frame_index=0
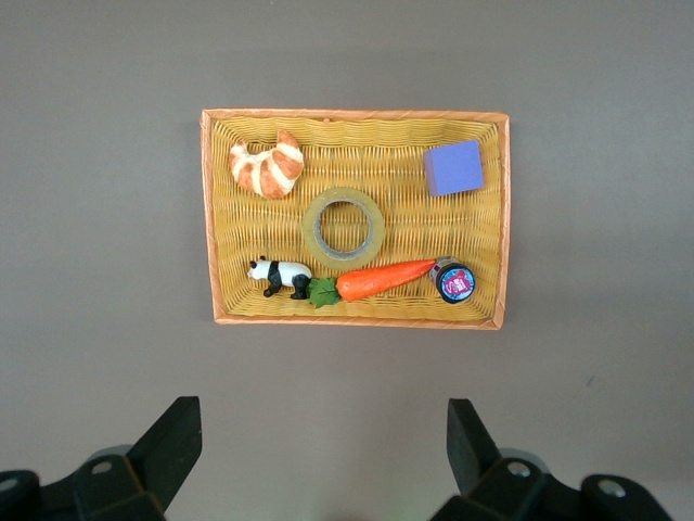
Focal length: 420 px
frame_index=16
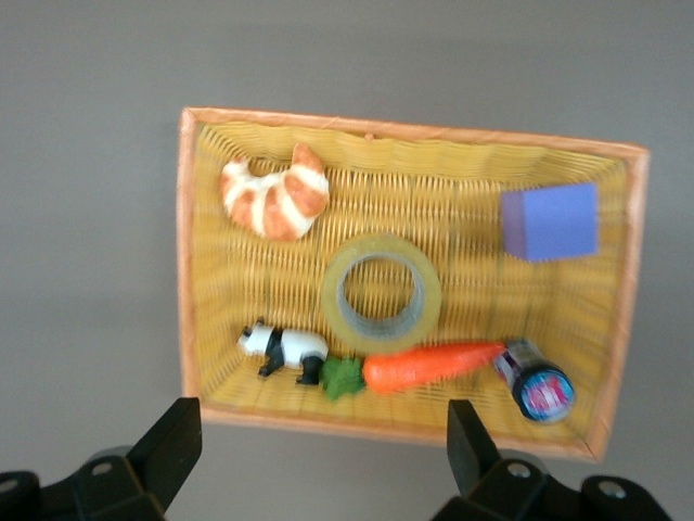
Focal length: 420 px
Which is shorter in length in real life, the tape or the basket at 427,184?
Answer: The tape
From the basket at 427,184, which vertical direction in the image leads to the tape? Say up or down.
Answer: Down
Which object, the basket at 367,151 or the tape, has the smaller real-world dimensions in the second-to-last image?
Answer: The tape
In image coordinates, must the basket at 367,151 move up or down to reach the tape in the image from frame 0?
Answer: Down
